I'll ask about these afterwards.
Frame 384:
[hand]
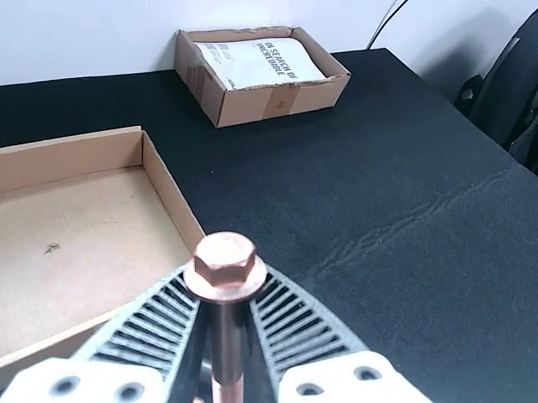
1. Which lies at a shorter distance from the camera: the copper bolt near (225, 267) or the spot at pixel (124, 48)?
The copper bolt near (225, 267)
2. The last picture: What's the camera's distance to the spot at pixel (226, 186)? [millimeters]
Approx. 357 mm
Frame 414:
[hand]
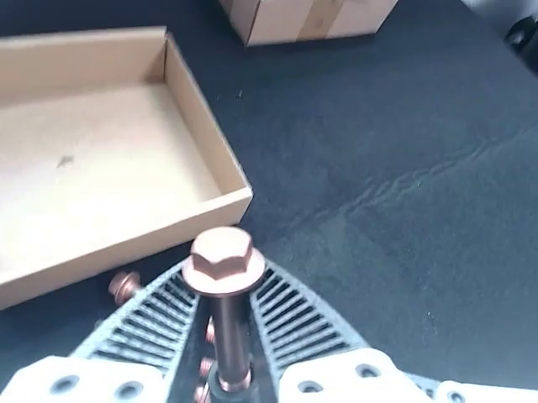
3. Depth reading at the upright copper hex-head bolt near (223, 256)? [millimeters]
Approx. 98 mm
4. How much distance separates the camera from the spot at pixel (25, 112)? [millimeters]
Approx. 241 mm
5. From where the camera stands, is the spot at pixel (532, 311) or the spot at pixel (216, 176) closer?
The spot at pixel (216, 176)
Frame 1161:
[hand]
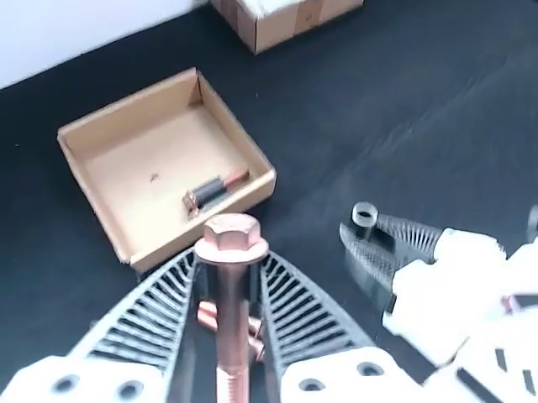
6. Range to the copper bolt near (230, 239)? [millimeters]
Approx. 117 mm
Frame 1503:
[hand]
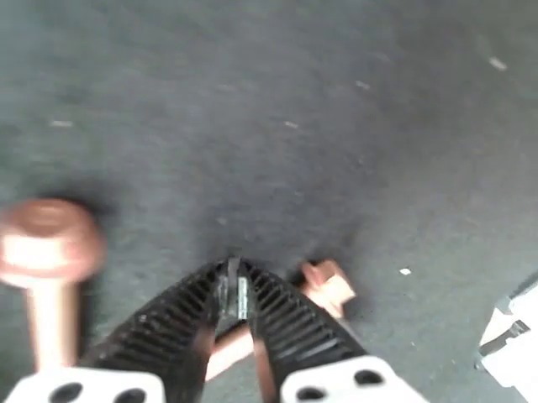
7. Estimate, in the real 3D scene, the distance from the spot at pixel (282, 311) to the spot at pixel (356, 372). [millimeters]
Approx. 25 mm
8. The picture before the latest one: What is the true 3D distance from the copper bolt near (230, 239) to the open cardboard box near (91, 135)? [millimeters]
Approx. 348 mm
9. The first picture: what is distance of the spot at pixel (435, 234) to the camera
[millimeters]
Approx. 409 mm
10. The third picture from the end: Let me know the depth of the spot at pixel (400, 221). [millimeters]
Approx. 290 mm
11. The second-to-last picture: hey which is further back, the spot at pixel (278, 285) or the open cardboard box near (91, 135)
The open cardboard box near (91, 135)
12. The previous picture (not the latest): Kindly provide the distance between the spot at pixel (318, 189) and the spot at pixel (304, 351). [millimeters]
Approx. 344 mm
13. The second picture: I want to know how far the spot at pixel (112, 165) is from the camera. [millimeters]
Approx. 237 mm
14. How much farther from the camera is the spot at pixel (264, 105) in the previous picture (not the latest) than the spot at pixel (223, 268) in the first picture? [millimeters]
375 mm
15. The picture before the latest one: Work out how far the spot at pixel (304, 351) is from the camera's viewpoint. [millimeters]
Approx. 84 mm
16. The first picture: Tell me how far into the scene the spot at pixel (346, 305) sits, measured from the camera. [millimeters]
Approx. 316 mm
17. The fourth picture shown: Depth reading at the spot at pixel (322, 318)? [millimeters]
Approx. 89 mm
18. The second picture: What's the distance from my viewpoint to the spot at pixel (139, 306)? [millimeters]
Approx. 93 mm
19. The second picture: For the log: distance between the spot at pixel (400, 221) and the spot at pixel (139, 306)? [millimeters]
Approx. 239 mm
